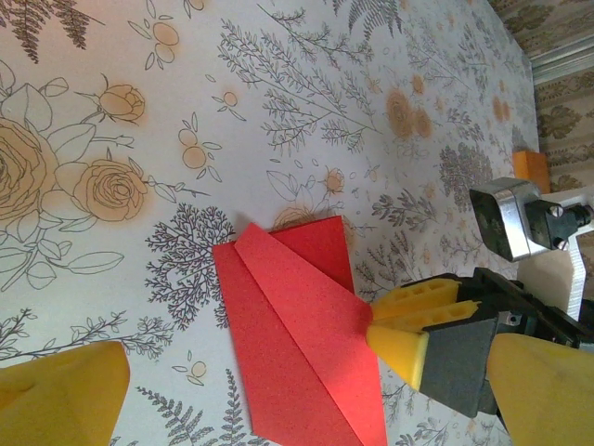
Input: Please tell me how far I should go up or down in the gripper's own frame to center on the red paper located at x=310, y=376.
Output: Down 0.099 meters
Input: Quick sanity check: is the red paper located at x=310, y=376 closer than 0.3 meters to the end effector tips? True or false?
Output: True
